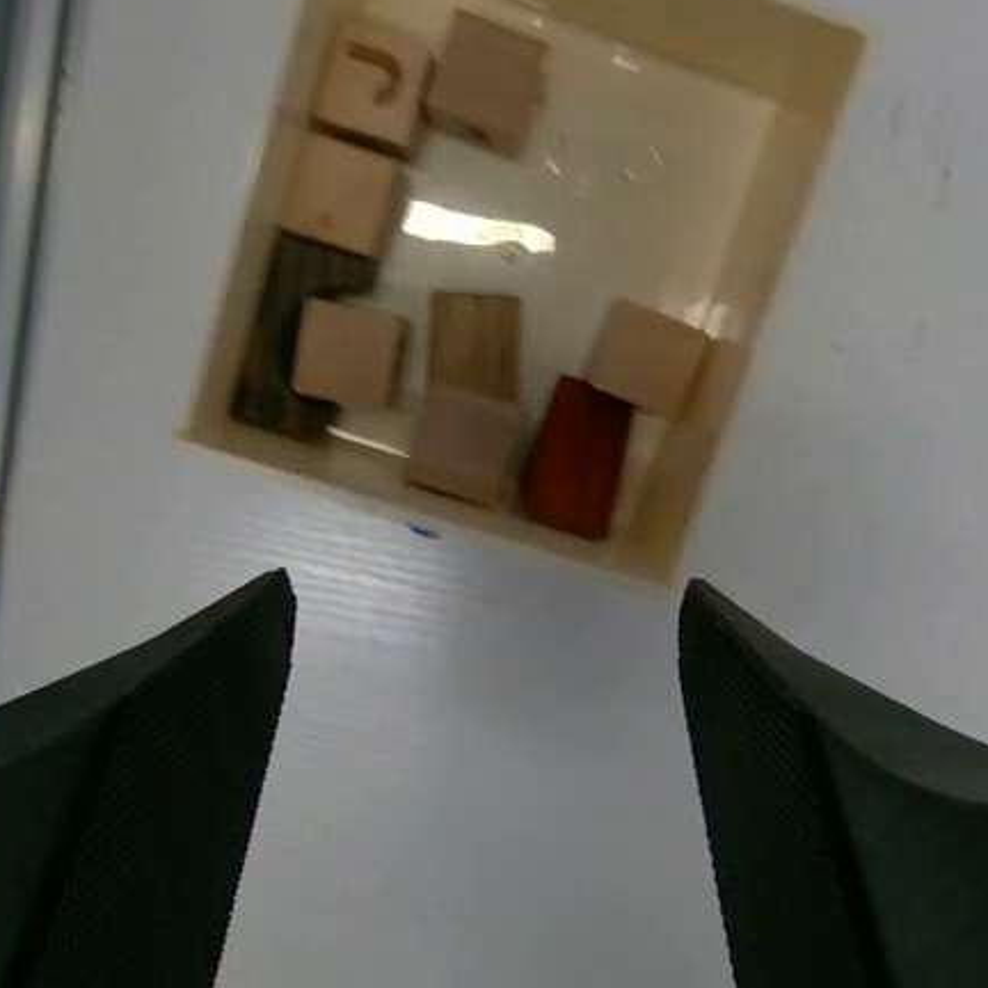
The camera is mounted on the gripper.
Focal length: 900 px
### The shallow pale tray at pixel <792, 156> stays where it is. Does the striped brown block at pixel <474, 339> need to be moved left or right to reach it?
right

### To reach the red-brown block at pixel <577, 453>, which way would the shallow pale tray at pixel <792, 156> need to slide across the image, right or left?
left

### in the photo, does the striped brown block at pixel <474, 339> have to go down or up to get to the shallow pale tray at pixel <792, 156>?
up

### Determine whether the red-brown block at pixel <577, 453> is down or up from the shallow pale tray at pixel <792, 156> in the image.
down

